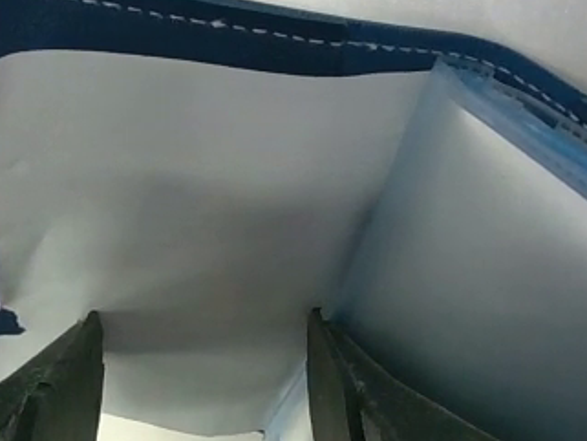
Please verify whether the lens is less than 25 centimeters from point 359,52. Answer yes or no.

Yes.

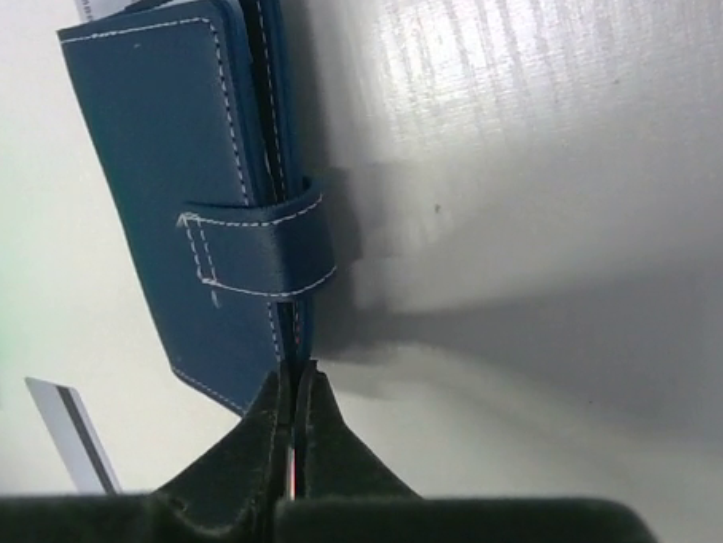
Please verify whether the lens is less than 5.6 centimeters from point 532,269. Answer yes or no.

No.

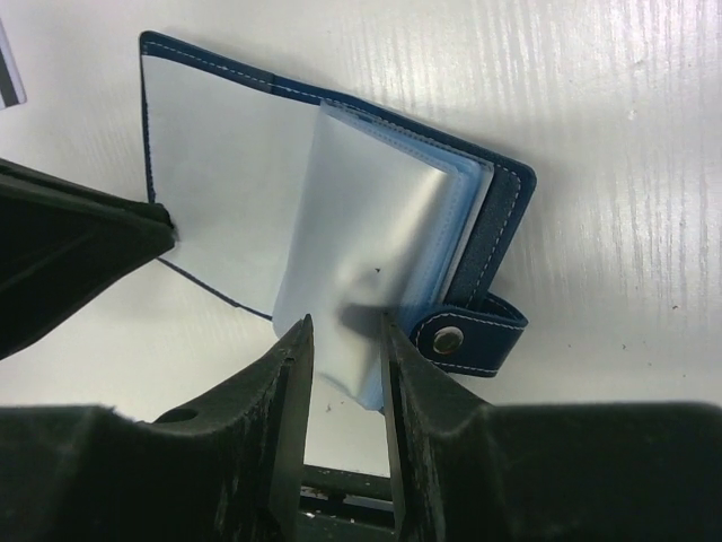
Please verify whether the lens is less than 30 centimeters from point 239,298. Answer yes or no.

Yes.

